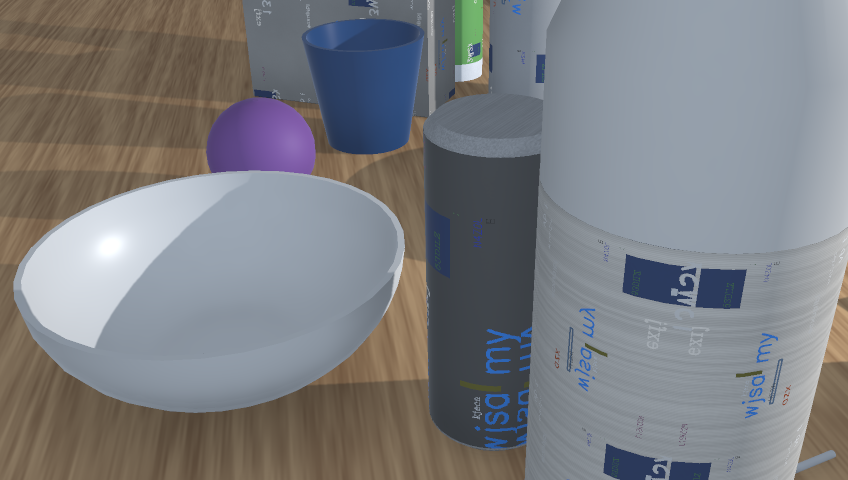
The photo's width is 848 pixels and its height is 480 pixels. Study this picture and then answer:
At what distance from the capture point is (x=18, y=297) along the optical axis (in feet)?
1.15

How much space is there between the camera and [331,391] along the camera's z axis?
1.259 ft

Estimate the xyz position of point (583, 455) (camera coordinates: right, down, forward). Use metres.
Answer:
(0.041, 0.056, 0.224)

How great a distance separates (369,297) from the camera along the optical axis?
1.134 feet

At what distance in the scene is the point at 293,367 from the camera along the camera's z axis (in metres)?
0.33

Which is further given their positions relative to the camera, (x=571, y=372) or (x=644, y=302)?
(x=571, y=372)

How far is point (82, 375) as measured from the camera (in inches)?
13.04

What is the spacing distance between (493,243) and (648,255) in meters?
0.11

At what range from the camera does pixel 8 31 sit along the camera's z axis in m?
0.94

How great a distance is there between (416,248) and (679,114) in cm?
33.0

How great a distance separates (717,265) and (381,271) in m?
0.24

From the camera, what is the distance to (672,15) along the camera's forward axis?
169 mm

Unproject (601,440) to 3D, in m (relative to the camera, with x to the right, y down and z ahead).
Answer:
(0.045, 0.050, 0.218)

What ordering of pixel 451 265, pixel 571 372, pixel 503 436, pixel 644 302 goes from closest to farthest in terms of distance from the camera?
pixel 644 302, pixel 571 372, pixel 451 265, pixel 503 436

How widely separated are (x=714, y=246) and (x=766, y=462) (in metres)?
0.07

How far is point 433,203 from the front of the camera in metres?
0.31

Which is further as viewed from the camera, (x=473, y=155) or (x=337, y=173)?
(x=337, y=173)
